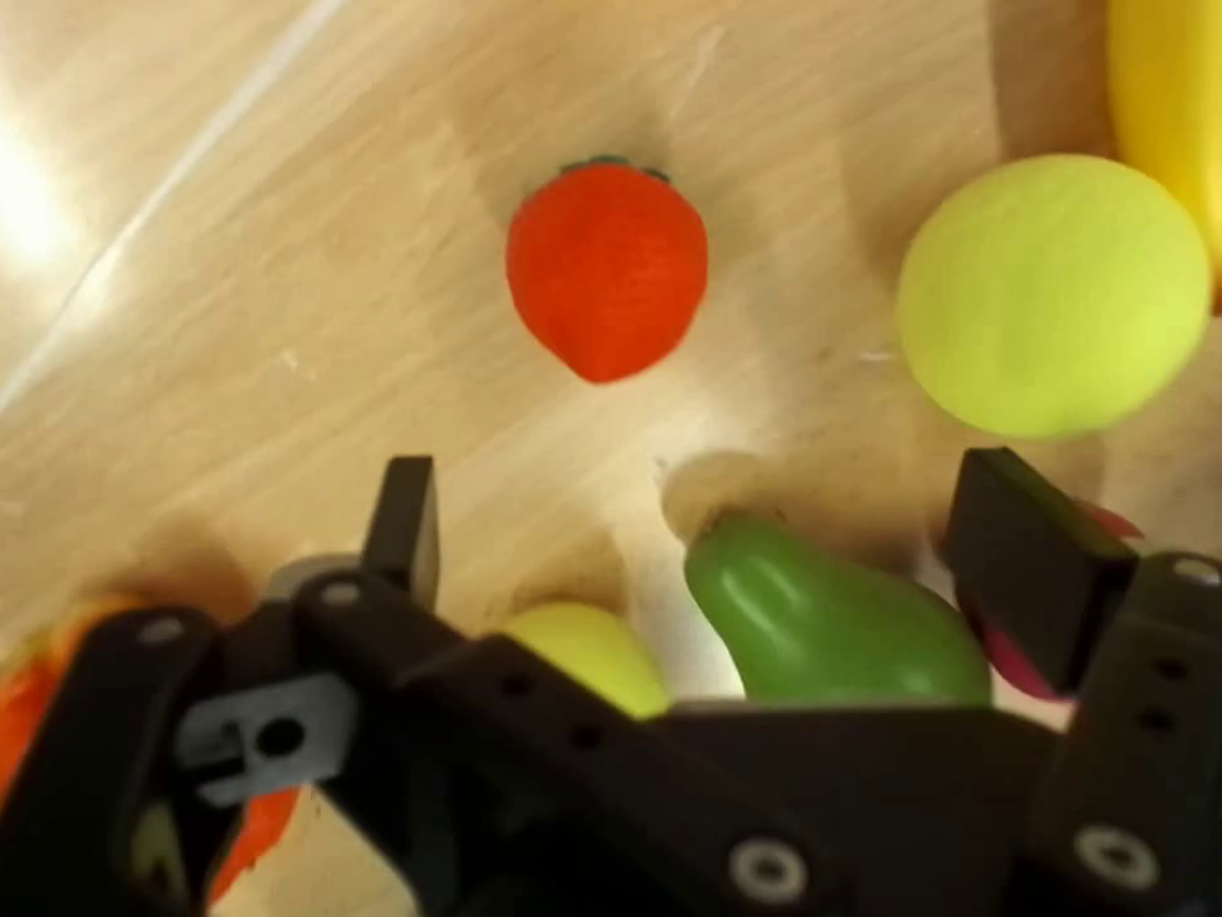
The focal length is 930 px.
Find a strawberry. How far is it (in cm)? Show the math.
Pixel: (609, 269)
Opposite edges: (536, 189), (679, 342)
Apparent size = sqrt((679 - 536)^2 + (342 - 189)^2) = 209 px
Actual size ≈ 4.5 cm
Distance from the camera = focal length * actual size / apparent size = 930 * 4.5 / 209 = 20.0 cm
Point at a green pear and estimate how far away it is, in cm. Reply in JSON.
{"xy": [836, 618], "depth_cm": 24.0}
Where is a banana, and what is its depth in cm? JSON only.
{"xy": [1217, 115], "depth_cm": 18.6}
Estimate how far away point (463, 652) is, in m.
0.10
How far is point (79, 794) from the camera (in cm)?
8.1
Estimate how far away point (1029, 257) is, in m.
0.19
